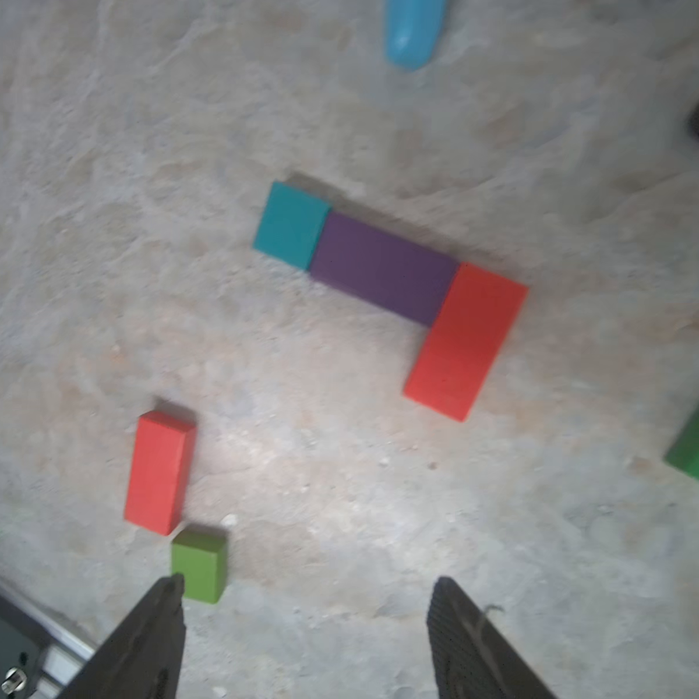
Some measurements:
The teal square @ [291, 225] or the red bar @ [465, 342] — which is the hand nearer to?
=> red bar
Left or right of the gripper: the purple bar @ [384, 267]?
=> right
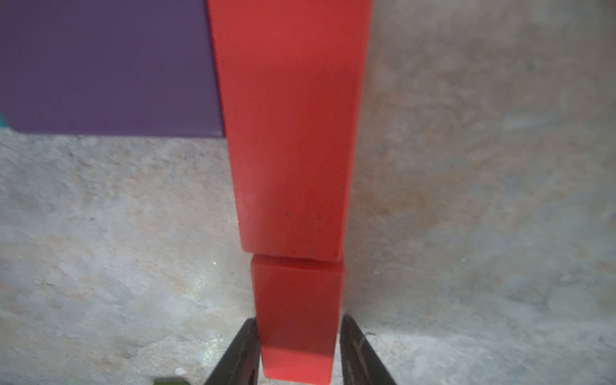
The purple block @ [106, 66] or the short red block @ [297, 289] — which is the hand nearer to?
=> short red block
